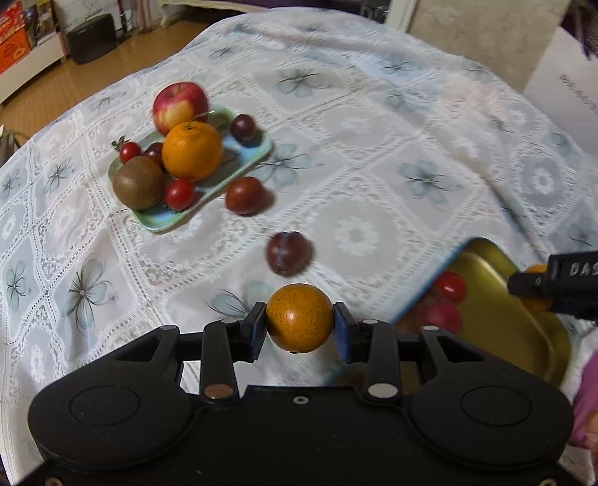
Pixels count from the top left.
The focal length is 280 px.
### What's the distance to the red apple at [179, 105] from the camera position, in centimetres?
approx. 26.9 cm

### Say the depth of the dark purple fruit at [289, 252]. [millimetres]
approx. 239 mm

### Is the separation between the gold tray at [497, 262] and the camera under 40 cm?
yes

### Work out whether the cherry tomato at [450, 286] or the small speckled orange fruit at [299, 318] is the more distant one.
the cherry tomato

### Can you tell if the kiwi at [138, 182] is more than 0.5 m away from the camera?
no

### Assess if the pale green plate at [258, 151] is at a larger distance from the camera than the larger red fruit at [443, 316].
yes

